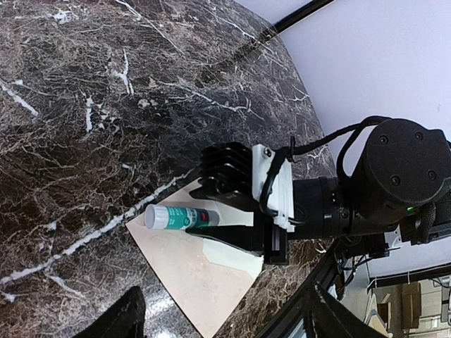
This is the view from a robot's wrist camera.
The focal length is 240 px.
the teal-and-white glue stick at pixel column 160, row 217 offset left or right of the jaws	Left 6 cm
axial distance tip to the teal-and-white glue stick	11 cm
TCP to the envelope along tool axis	12 cm
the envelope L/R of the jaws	Left
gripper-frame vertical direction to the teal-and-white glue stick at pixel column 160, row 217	Down
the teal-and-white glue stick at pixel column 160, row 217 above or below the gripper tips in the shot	Above
